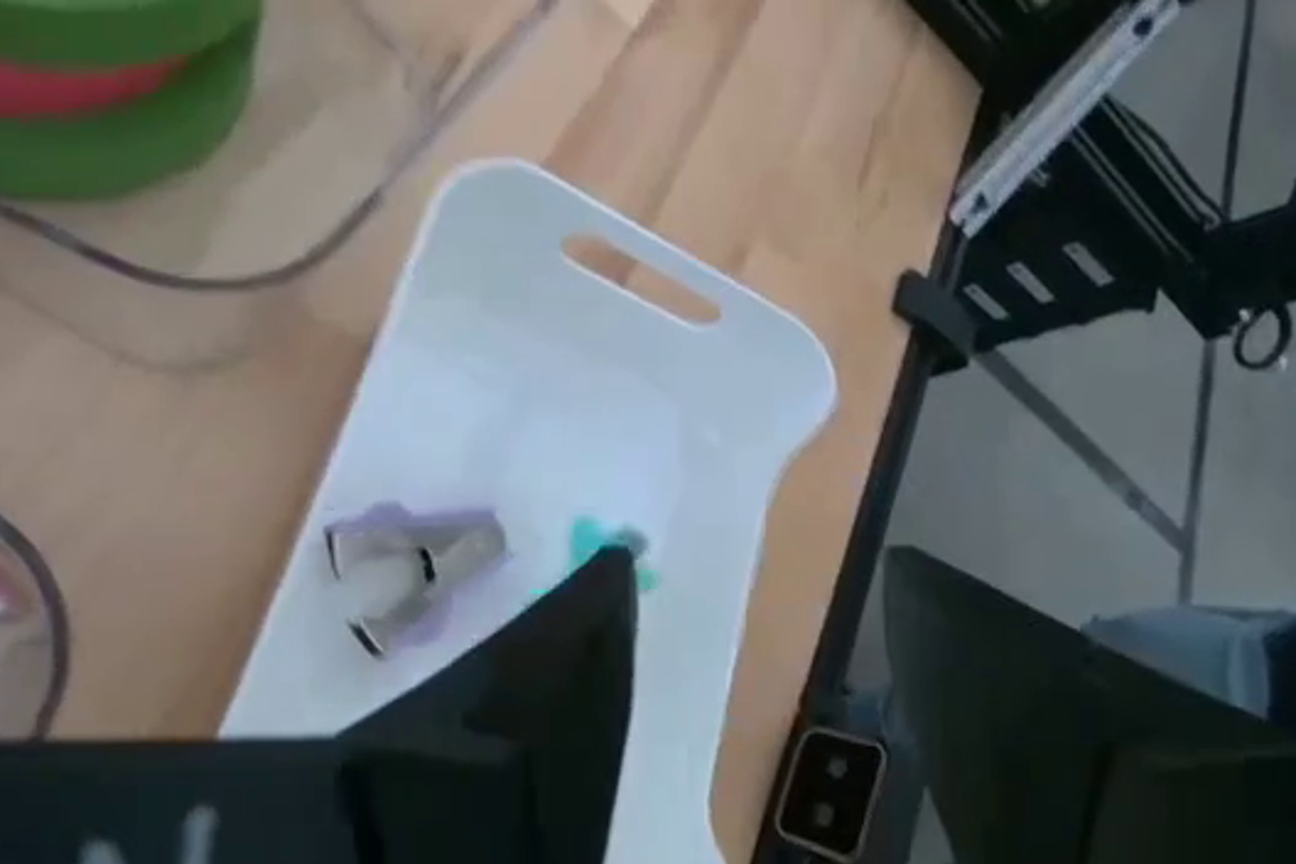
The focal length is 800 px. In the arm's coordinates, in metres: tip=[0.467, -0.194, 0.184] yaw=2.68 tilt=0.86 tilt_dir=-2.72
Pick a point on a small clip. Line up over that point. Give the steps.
Small clip: at (455, 541)
Spot straight below the gripper: (396, 635)
Gap right in the picture ~ 0.017 m
Gap up in the picture ~ 0.032 m
Picture right, in the arm's axes = (cos(yaw), sin(yaw)) = (cos(2.68), sin(2.68)) = (-0.895, 0.445)
Picture up, in the arm's axes = (-sin(yaw), cos(yaw)) = (-0.445, -0.895)
Move = gap right * picture right + gap up * picture up = 0.017 * (-0.895, 0.445) + 0.032 * (-0.445, -0.895) = (-0.029, -0.021) m
Target = tip + move = (0.467, -0.194) + (-0.029, -0.021) = (0.438, -0.215) m
Length of the move = sqrt((-0.029)**2 + (-0.021)**2) = 0.036 m
Lined up before moving (within 0.02 m)? 0.036 >= 0.02, so no
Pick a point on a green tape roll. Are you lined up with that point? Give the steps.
Green tape roll: at (57, 158)
Spot straight below the gripper: (396, 635)
Gap right in the picture ~ -0.105 m
Gap up in the picture ~ 0.121 m
Picture right, in the arm's axes = (cos(yaw), sin(yaw)) = (cos(2.68), sin(2.68)) = (-0.895, 0.445)
Picture up, in the arm's axes = (-sin(yaw), cos(yaw)) = (-0.445, -0.895)
Move = gap right * picture right + gap up * picture up = -0.105 * (-0.895, 0.445) + 0.121 * (-0.445, -0.895) = (0.040, -0.155) m
Target = tip + move = (0.467, -0.194) + (0.040, -0.155) = (0.507, -0.349) m
Length of the move = sqrt(0.040**2 + (-0.155)**2) = 0.160 m
Lined up (within 0.02 m)? 0.160 >= 0.02, so no
